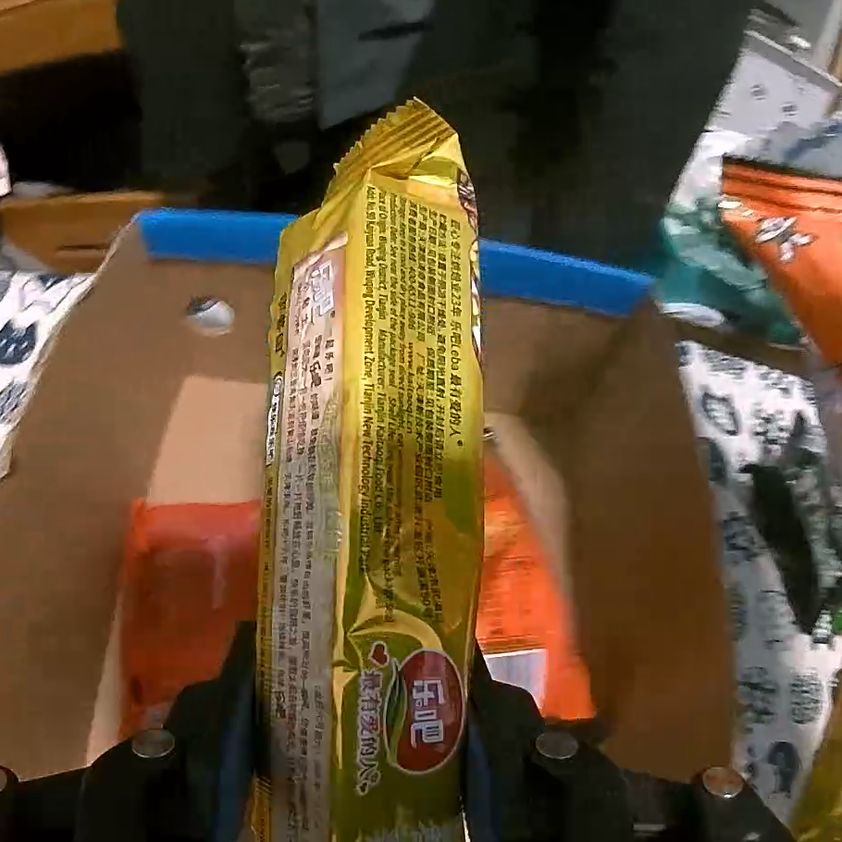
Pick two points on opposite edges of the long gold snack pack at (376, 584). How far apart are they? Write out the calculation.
True size ≈ 3.7 cm
Edge pixels: (260, 580), (480, 588)
Size in pixels = √((480 − 260)² + (588 − 580)²) = 220 px
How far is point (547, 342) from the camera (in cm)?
24.4
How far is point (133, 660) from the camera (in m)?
0.212
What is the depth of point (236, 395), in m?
0.299
